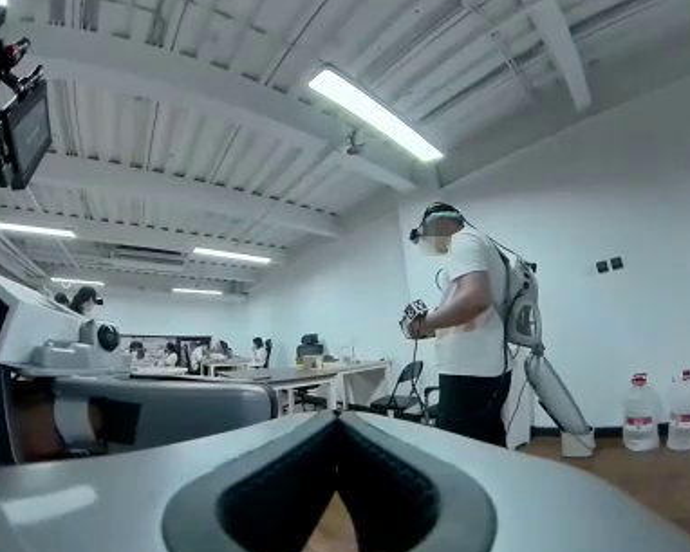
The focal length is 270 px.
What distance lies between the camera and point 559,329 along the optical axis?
1.900 metres

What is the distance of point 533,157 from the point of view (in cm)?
213.6

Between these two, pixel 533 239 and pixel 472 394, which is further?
pixel 533 239

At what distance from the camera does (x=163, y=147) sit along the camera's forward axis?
95.23 inches

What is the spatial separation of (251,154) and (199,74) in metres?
1.145

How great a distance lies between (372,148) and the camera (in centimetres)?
255.3

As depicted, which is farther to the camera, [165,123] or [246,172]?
[246,172]

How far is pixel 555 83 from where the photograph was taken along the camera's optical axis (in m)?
1.826

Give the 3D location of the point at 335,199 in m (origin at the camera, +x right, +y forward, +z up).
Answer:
(-0.138, 3.736, 1.075)

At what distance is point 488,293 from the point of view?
0.899 meters

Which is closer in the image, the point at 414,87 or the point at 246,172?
the point at 414,87

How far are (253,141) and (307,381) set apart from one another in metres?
2.399

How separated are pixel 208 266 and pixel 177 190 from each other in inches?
71.16

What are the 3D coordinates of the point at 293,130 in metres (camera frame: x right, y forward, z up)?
(-0.427, 2.115, 1.219)

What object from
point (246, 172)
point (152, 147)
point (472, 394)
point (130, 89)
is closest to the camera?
point (472, 394)

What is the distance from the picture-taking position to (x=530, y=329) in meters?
0.951

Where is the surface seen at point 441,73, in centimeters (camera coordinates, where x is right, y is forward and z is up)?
(78.5, 187.5, 166.2)

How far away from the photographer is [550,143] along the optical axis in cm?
200.8

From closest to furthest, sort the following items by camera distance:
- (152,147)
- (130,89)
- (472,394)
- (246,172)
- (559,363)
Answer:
(472,394) < (130,89) < (559,363) < (152,147) < (246,172)

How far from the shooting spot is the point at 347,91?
1.435m

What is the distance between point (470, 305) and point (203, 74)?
230.4 centimetres

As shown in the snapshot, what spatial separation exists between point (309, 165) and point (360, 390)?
2957 mm

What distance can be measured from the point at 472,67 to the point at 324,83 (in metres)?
1.364
